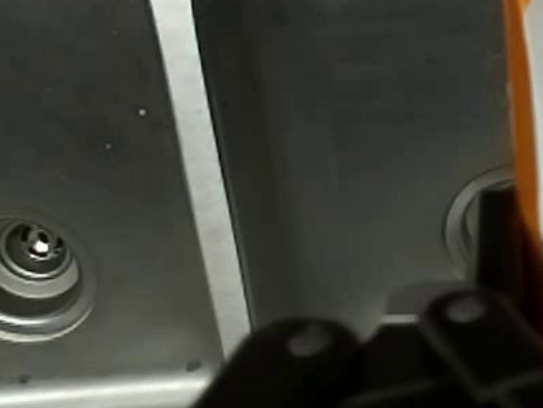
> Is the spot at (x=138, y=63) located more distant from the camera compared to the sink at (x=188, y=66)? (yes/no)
Yes.
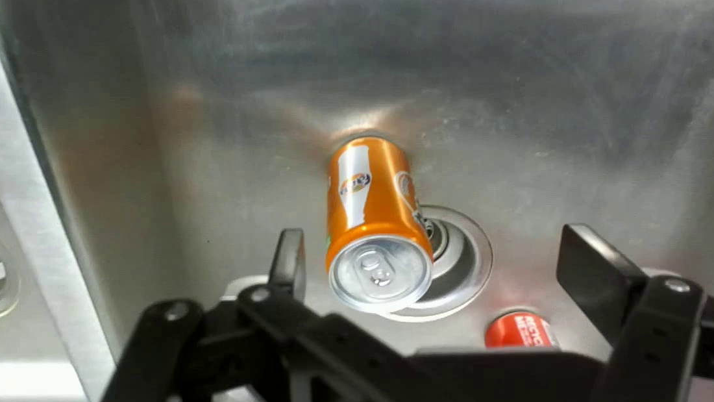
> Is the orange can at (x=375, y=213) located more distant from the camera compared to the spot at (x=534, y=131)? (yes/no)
No.
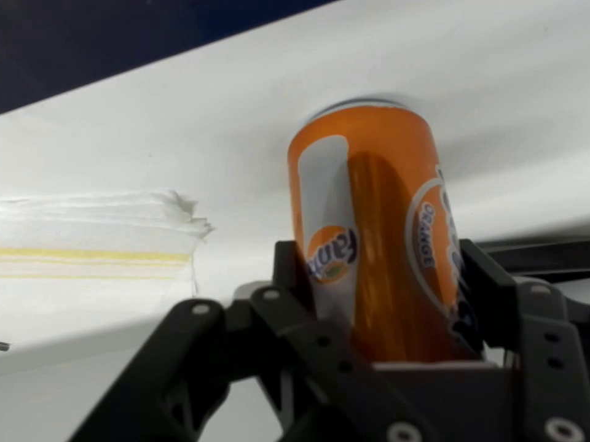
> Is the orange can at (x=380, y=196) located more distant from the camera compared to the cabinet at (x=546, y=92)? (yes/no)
No.
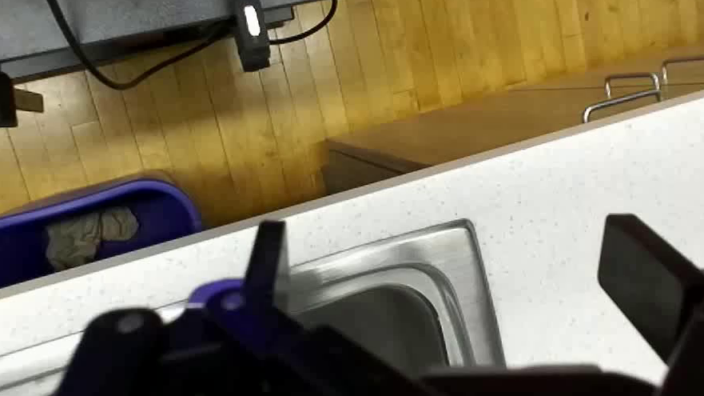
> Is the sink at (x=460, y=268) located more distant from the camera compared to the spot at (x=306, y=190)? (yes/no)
No.
